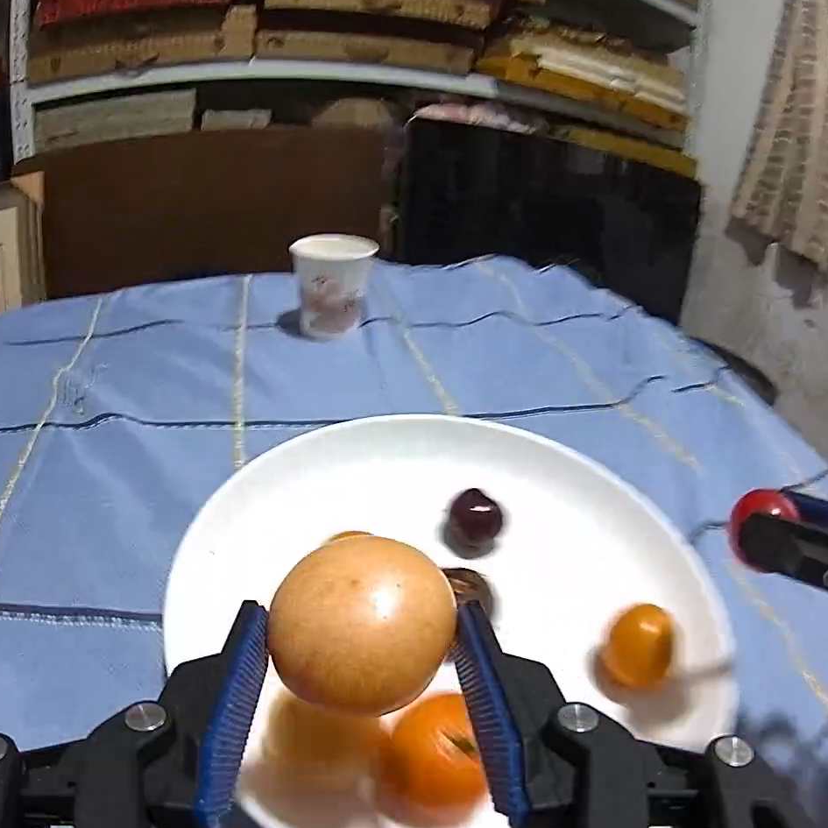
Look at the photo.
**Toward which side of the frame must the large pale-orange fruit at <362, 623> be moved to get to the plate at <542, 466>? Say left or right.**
right

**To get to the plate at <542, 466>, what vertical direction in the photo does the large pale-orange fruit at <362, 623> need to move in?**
up

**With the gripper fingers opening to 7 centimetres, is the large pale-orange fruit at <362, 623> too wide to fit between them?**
Nope

